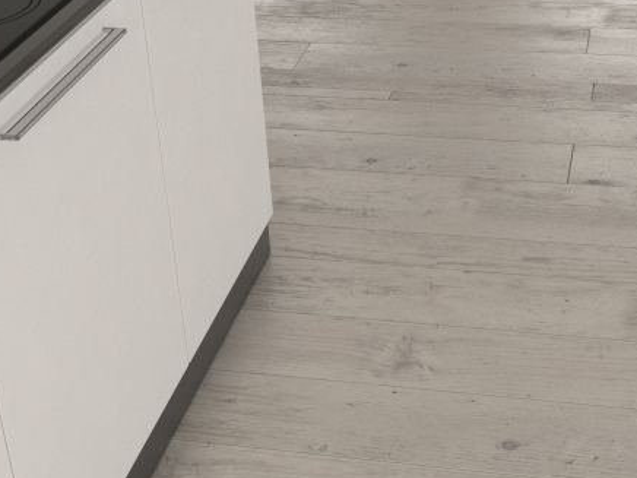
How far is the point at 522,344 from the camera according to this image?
8.57 feet

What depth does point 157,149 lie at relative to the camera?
221cm

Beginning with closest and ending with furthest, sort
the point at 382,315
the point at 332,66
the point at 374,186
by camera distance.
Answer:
1. the point at 382,315
2. the point at 374,186
3. the point at 332,66

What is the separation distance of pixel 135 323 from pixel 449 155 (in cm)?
138

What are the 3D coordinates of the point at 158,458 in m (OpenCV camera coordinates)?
(-0.29, 0.39, 2.38)

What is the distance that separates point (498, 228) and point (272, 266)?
21.2 inches

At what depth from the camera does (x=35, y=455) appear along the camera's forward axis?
6.10 ft

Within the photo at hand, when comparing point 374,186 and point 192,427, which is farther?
point 374,186

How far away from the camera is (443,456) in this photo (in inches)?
92.1

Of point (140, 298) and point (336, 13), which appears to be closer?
point (140, 298)

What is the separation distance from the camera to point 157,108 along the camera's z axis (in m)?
2.20

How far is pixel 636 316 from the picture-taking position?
2671mm

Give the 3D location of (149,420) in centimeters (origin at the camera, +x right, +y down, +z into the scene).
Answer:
(-29, 31, 228)

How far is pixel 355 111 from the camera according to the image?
3.61m

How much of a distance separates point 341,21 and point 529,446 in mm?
2195

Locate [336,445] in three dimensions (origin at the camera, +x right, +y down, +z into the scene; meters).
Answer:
(0.03, 0.37, 2.39)

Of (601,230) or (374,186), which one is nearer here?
(601,230)

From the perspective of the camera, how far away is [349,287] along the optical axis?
2.84 metres

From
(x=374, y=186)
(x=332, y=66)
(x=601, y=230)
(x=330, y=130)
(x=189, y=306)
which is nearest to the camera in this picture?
(x=189, y=306)

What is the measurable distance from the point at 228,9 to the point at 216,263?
50 centimetres

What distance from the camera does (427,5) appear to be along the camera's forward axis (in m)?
4.31

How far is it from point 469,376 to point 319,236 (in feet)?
2.11

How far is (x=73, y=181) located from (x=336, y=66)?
6.85 feet
